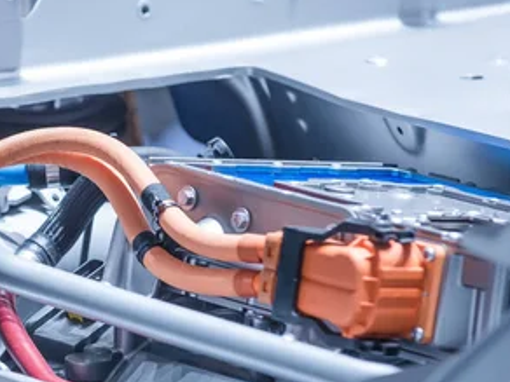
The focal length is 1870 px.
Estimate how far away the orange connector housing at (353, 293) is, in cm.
223.2
